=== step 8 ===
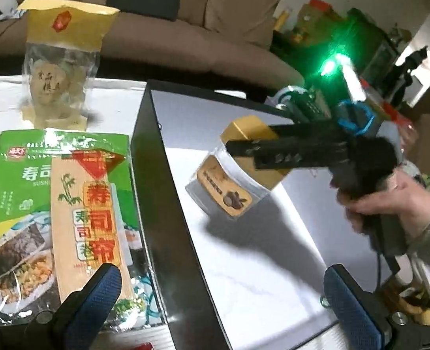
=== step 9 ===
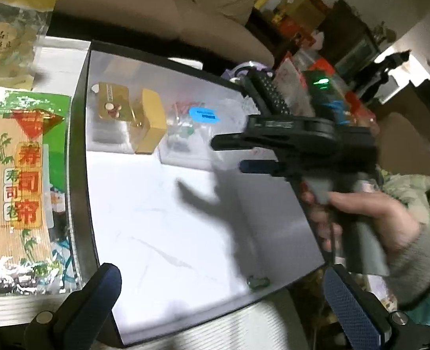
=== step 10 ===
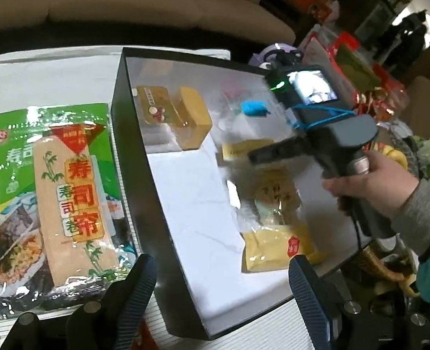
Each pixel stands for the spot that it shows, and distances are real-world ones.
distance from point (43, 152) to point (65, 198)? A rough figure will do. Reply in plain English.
Point (65, 198) lies at a distance from point (43, 152) of about 8 centimetres.
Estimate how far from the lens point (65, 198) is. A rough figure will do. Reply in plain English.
As far as I can tell, point (65, 198) is 24 centimetres from the camera.
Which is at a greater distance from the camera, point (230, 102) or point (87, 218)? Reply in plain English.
Checking point (230, 102) against point (87, 218), the farther from the camera turns out to be point (230, 102).
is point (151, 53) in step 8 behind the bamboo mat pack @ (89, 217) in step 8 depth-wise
yes
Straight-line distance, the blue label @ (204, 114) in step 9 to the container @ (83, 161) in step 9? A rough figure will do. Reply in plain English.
As the crow flies, the blue label @ (204, 114) in step 9 to the container @ (83, 161) in step 9 is 22 centimetres.
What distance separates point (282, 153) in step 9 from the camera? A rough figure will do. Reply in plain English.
Point (282, 153) in step 9 lies at roughly 24 centimetres from the camera.
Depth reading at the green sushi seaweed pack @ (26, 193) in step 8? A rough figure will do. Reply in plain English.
Measured from the camera, the green sushi seaweed pack @ (26, 193) in step 8 is 23 centimetres away.
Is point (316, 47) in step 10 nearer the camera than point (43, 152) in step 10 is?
no
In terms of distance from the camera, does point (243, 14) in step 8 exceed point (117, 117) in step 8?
yes
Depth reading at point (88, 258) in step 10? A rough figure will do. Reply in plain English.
The camera's distance to point (88, 258) in step 10 comes out to 22 centimetres.
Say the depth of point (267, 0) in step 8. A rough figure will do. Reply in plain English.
Point (267, 0) in step 8 lies at roughly 128 centimetres from the camera.
